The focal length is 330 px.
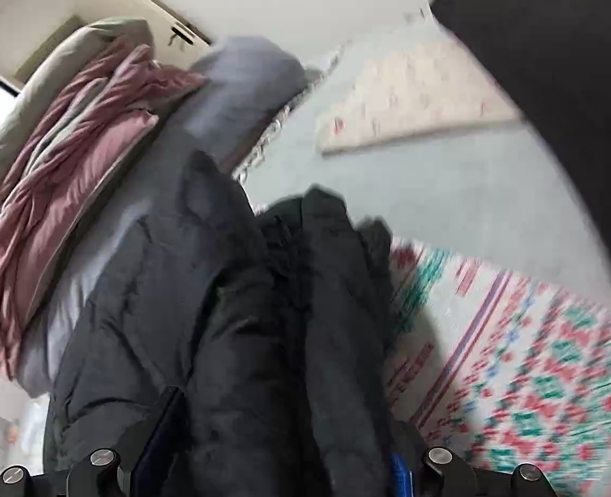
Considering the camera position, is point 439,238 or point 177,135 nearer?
point 439,238

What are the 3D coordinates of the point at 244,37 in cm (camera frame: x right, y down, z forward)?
(-11.0, -44.4, 57.6)

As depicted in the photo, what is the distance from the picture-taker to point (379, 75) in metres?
0.398

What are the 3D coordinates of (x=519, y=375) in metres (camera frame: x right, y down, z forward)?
(0.098, 0.051, 0.118)

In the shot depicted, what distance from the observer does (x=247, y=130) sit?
59.6 cm

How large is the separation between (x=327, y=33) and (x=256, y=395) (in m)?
1.635

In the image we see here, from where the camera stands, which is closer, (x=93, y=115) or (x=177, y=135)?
(x=93, y=115)

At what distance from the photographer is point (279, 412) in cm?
9.0

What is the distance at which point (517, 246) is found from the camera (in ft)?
0.516

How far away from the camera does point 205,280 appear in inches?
4.73

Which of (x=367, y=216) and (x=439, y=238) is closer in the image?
(x=439, y=238)

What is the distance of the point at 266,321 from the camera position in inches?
4.37

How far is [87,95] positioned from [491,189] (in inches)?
23.48

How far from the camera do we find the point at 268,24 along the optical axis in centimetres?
133.4

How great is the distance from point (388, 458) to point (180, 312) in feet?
0.307

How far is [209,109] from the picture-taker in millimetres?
558

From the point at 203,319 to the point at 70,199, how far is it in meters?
0.512

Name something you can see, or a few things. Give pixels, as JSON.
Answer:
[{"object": "dark sleeve", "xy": [591, 108]}]
